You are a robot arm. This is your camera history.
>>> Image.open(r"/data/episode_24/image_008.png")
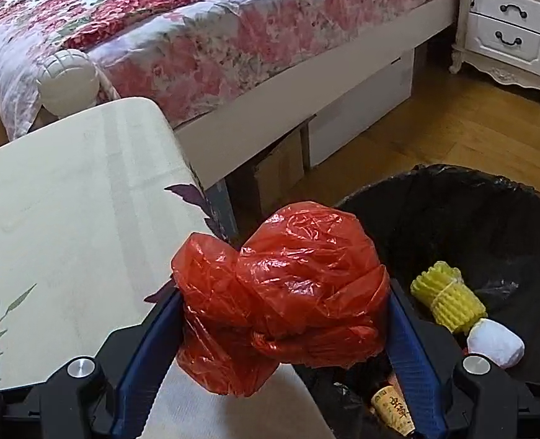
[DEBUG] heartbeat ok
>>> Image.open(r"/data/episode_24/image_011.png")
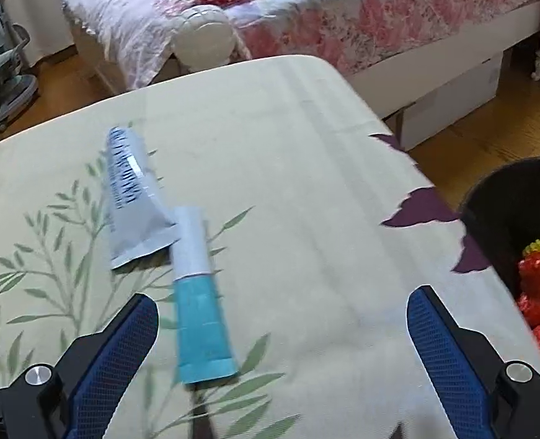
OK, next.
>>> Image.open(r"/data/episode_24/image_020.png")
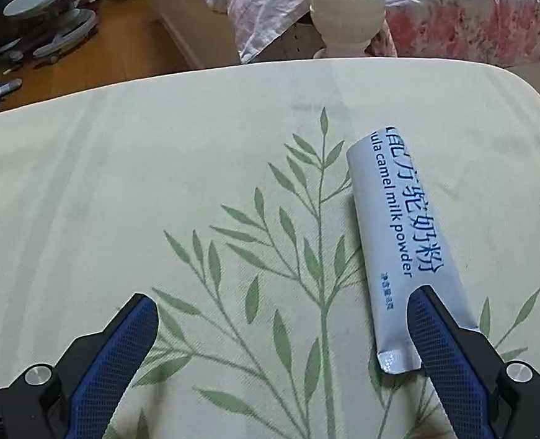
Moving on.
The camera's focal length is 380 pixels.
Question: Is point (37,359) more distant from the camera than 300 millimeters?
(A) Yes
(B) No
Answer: B

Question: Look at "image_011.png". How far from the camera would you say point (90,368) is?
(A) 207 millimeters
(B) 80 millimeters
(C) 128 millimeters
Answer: B

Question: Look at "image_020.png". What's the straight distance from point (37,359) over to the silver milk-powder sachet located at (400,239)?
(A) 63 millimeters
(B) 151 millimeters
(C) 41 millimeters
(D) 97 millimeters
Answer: B

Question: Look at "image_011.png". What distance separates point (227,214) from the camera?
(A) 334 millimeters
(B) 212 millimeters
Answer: B

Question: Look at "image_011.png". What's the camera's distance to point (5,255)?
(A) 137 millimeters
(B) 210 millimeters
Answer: B

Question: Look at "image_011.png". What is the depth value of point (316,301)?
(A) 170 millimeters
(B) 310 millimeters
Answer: A

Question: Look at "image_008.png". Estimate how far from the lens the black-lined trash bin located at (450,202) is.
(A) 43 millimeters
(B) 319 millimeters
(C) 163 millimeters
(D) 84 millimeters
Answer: B

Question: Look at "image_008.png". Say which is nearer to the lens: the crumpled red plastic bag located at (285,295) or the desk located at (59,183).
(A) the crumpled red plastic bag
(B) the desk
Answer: A

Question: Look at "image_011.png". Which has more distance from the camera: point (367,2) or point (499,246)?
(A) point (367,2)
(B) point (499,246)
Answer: A

